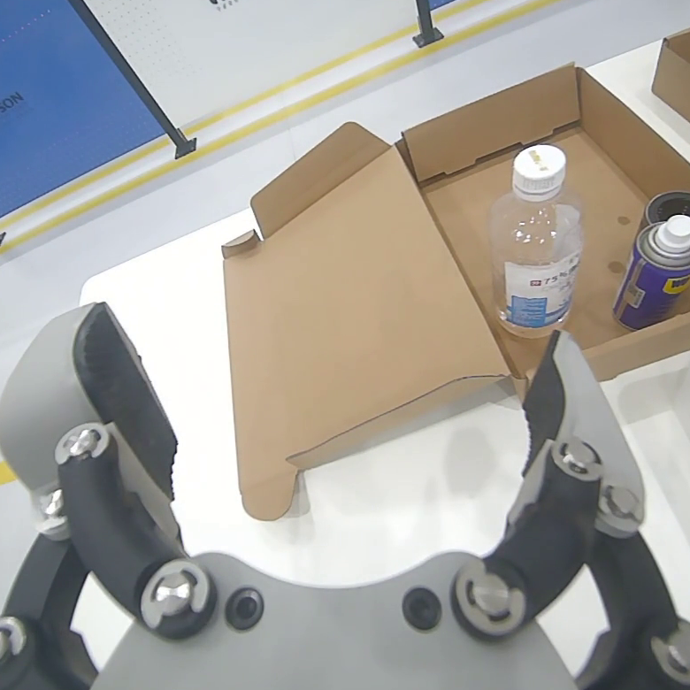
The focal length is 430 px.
- Width across the blue spray can at (670, 253), please. Measure in cm.
- 4cm
- The bottle at (536, 221) — how wide is it in reality in cm?
- 6cm
- Looking at this photo, is the blue spray can at (670, 253) or the cardboard box at (363, 318) farther from where the picture was taken?
- the cardboard box
- How much distance lies between the blue spray can at (670, 253) and the bottle at (536, 221), point to point in cm?
- 10cm
- Depth to the bottle at (536, 221), please. Measure in cm.
- 28cm
